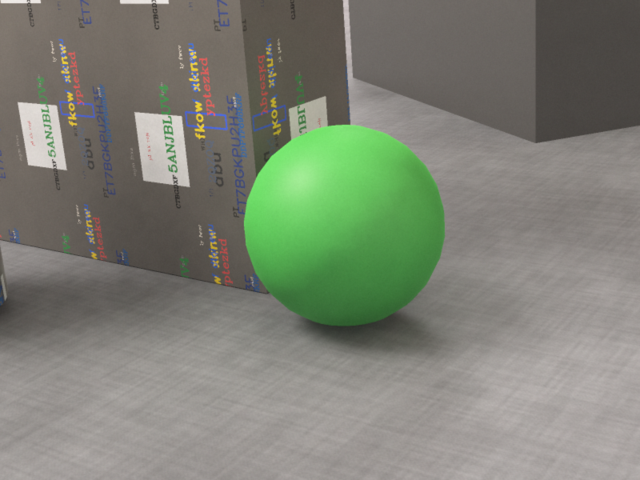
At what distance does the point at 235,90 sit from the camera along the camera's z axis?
0.35m

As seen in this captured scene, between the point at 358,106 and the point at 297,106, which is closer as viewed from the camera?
the point at 297,106

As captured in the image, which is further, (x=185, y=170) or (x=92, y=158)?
(x=92, y=158)

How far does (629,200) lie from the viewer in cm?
45.2

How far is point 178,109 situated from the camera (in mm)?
372

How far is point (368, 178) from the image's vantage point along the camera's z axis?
1.018ft

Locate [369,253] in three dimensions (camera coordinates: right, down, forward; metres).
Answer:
(0.015, 0.004, 0.308)

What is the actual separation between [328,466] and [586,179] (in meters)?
0.27

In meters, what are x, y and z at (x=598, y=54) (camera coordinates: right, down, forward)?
(0.152, -0.102, 0.558)

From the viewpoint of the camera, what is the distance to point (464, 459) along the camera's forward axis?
0.853 ft

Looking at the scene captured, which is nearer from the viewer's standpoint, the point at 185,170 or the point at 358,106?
the point at 185,170

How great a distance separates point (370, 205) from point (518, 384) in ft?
0.23

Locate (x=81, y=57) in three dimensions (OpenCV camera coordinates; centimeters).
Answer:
(-9.2, -7.1, 39.3)

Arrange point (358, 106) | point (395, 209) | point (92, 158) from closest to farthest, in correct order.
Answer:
point (395, 209), point (92, 158), point (358, 106)

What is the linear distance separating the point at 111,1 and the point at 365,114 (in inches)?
11.98

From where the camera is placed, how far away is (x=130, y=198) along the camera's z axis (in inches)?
15.81

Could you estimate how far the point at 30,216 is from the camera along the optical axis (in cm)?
44.2

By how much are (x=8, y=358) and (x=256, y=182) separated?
0.333ft

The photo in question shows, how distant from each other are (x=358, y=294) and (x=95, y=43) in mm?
151

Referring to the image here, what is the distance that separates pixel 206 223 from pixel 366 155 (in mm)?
91

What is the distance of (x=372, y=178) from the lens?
0.31 meters

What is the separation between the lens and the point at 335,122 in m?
0.40

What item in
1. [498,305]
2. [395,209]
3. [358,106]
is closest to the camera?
[395,209]
